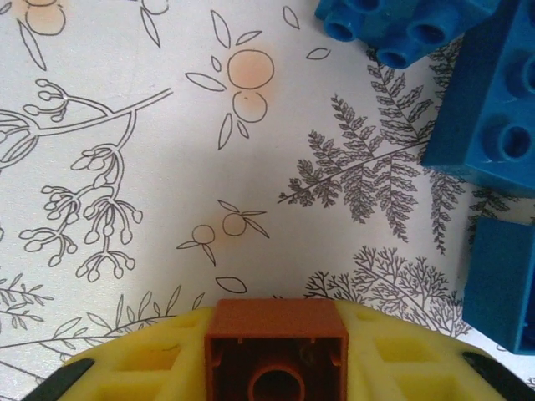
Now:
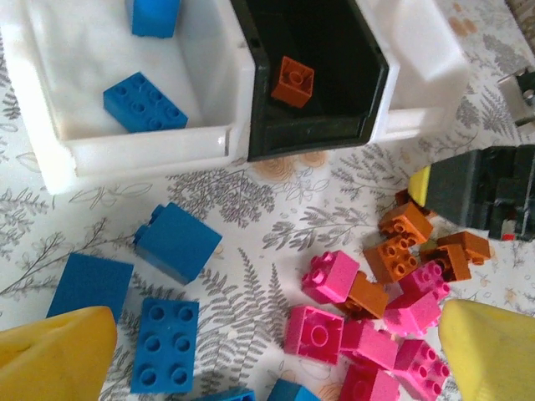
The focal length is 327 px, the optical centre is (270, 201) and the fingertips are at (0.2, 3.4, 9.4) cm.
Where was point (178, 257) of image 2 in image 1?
out of view
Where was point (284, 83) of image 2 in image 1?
out of view
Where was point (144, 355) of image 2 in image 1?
[500, 99]
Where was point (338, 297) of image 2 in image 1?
out of view
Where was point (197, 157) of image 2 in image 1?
out of view
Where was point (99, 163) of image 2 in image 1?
out of view
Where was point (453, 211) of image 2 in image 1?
out of view
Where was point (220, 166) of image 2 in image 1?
out of view
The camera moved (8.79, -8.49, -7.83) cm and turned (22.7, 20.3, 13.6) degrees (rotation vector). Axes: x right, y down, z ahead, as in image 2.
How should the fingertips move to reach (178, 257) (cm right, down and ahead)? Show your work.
Same point in image 1: out of view, so can't triangulate
Depth by eye ≈ 18.6 cm
Right of the camera = (x − centre x) × depth ÷ focal length = (178 − 270) × 18.6 ÷ 327 = -5.2 cm
Down from the camera = (y − centre y) × depth ÷ focal length = (257 − 201) × 18.6 ÷ 327 = 3.2 cm
From the fingertips = (right, down, depth) − fingertips = (-5.2, 3.2, 18.6) − (0.2, 3.4, 9.4) = (-5.4, -0.2, 9.2) cm
Between the fingers? no
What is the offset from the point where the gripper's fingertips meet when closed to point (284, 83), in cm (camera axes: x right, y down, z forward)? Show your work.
Same point in image 1: out of view, so can't triangulate
Depth by eye ≈ 28.6 cm
Right of the camera = (x − centre x) × depth ÷ focal length = (284 − 270) × 28.6 ÷ 327 = 1.2 cm
Down from the camera = (y − centre y) × depth ÷ focal length = (83 − 201) × 28.6 ÷ 327 = -10.3 cm
From the fingertips = (right, down, depth) − fingertips = (1.2, -10.3, 28.6) − (0.2, 3.4, 9.4) = (1.0, -13.7, 19.2) cm
Between the fingers? no
